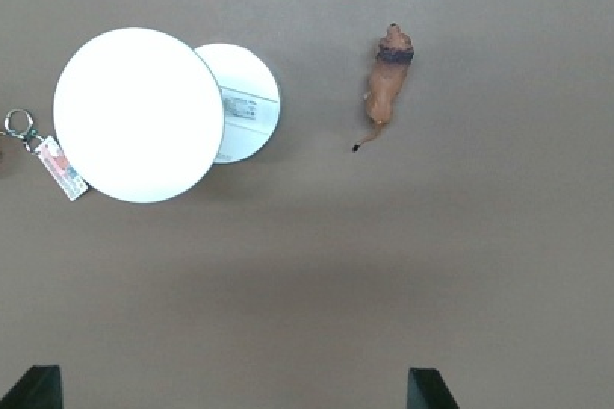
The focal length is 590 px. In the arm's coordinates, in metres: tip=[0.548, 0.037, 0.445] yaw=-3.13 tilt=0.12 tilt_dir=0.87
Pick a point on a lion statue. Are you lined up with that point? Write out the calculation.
Lion statue: pixel (390, 84)
Where the gripper would land: (297, 142)
Gap right in the image ~ 0.089 m
Gap up in the image ~ 0.062 m
Image right, in the arm's axes = (cos(yaw), sin(yaw)) = (cos(-3.13), sin(-3.13)) = (-1.000, -0.012)
Image up, in the arm's axes = (-sin(yaw), cos(yaw)) = (0.012, -1.000)
Move = gap right * image right + gap up * image up = 0.089 * (-1.000, -0.012) + 0.062 * (0.012, -1.000) = (-0.088, -0.063) m
Goal = tip + move = (0.548, 0.037) + (-0.088, -0.063) = (0.460, -0.026) m
Length of the move = sqrt((-0.088)**2 + (-0.063)**2) = 0.108 m
Lined up (within 0.02 m)? 0.108 >= 0.02, so no
